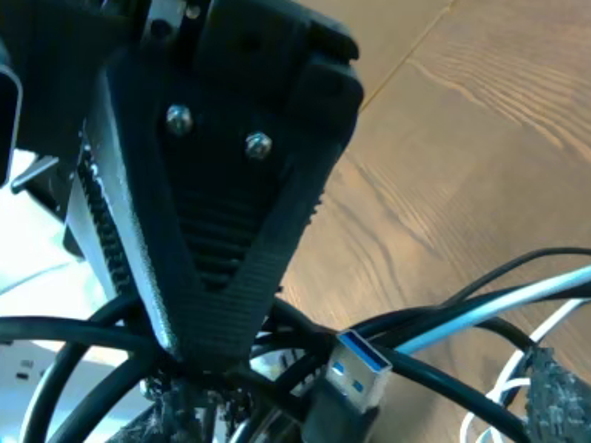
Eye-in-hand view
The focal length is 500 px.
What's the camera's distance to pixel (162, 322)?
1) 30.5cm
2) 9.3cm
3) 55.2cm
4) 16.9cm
2
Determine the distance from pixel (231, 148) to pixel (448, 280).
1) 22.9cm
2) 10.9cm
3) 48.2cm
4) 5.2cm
3
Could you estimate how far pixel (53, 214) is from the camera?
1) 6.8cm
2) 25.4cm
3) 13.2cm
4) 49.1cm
2
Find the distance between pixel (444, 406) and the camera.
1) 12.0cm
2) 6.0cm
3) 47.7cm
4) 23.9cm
3
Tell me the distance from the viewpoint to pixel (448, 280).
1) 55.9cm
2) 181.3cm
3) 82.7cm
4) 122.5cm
1
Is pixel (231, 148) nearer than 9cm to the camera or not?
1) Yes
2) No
2
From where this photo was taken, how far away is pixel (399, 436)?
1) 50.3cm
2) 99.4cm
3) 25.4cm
1
